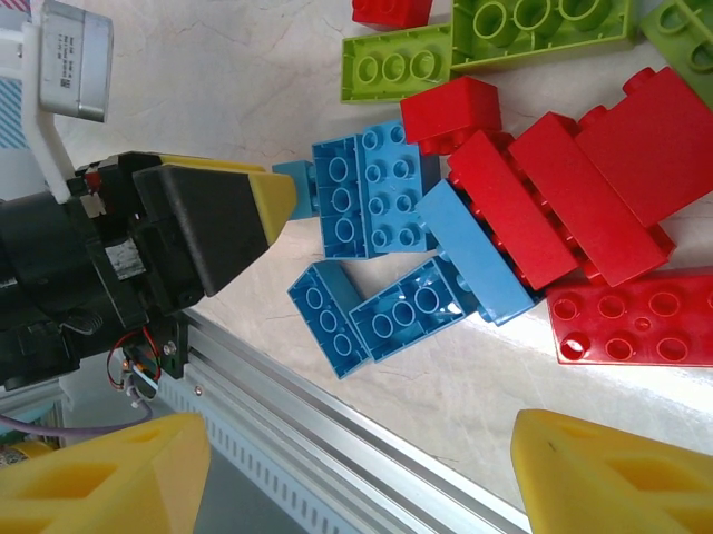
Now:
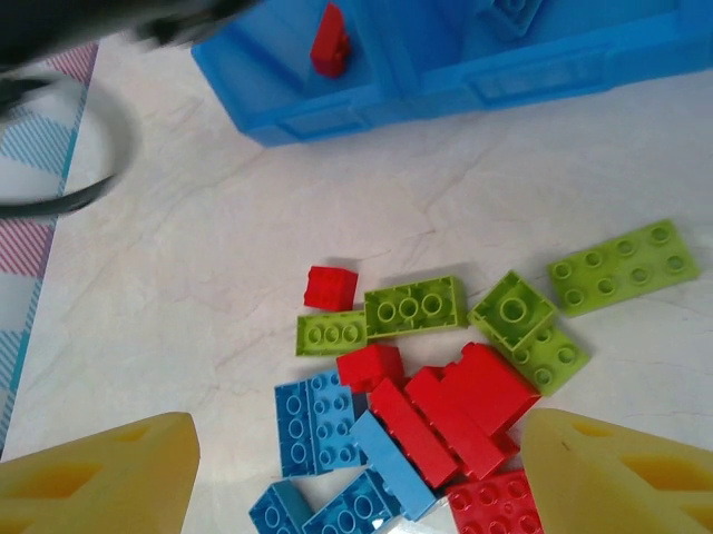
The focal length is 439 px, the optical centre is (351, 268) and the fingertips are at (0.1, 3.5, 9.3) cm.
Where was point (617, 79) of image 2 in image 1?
out of view
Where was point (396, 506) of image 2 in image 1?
[472, 304]
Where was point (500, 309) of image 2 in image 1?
out of view
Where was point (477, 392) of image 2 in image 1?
[642, 155]
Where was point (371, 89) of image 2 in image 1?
out of view
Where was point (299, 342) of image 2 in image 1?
[345, 81]
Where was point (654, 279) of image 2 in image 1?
out of view
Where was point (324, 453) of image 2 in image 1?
[378, 232]
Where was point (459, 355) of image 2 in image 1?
[617, 93]
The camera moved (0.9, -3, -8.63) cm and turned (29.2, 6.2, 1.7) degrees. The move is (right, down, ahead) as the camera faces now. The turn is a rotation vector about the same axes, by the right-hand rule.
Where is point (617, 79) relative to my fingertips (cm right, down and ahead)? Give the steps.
In image 1: out of view, so can't triangulate
Depth by eye ≈ 23.2 cm
Right of the camera ≈ 14.3 cm
Down from the camera ≈ -10.1 cm
Offset = (right, down, depth) − fingertips = (14.3, -10.1, 23.2) − (0.1, 3.5, 9.3) = (14.2, -13.6, 13.9) cm
Between the fingers? no
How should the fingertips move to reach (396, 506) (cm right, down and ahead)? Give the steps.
In image 1: (472, 304)
Lens distortion: small
Without the rotation = (472, 304) rotated by (-29.2, -6.2, -1.7) degrees = (444, 554)
Shift in x = 444 − 396 = 48 px
Pixels from centre = 444 − 351 = 93 px
Depth = (focal length × move right − pixels from centre × move ahead) / shift = (439 × 0.9 − 93 × (-8.63)) / 48 = (395.1 − (-802.59)) / 48 = 1197.69 / 48 = 25.0 cm
Right of the camera ≈ 2.6 cm
Down from the camera ≈ 13.7 cm
Offset = (right, down, depth) − fingertips = (2.6, 13.7, 25.0) − (0.1, 3.5, 9.3) = (2.5, 10.2, 15.7) cm
Between the fingers? no
